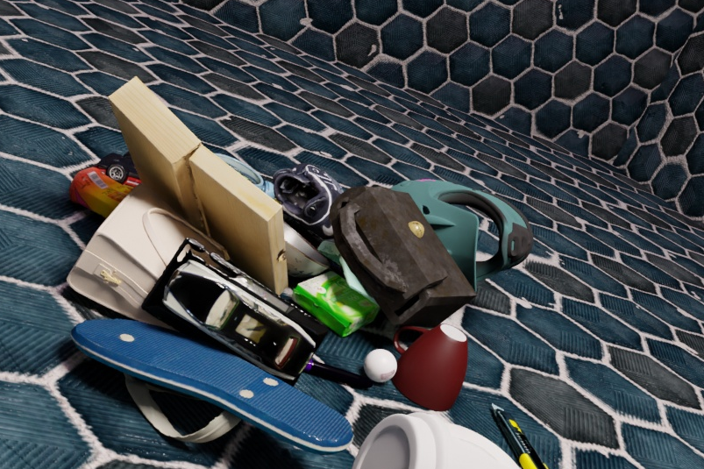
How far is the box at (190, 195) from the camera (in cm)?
100.8
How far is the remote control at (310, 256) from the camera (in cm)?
125.3
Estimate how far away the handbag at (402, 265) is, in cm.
106.1
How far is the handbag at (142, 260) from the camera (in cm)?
94.8
